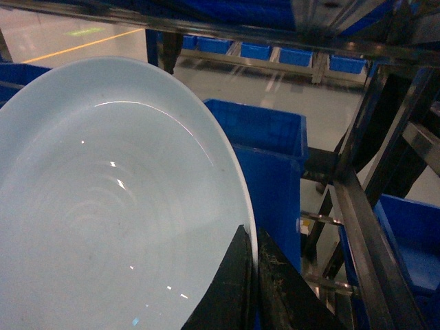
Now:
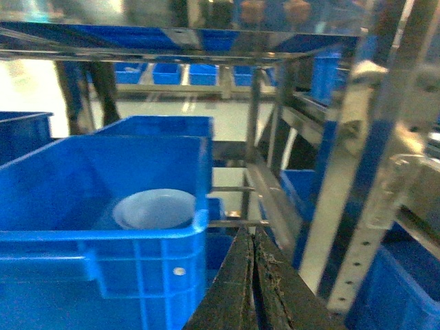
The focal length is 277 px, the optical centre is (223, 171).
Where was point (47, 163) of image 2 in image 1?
hidden
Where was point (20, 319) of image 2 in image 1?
out of view
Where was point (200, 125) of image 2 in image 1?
[287, 123]
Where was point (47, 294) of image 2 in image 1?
out of view
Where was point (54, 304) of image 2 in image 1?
out of view
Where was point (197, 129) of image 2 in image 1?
[283, 127]
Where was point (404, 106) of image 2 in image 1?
out of view
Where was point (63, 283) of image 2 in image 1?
out of view
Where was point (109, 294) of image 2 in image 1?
out of view
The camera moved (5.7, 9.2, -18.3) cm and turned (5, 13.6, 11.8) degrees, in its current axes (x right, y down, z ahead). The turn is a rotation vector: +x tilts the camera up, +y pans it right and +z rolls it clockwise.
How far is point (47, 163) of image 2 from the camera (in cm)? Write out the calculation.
Same point in image 1: hidden, so can't triangulate
Depth by eye: about 55.0 cm
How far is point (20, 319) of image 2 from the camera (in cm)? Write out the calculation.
Same point in image 1: out of view, so can't triangulate
Depth by eye: about 29.3 cm
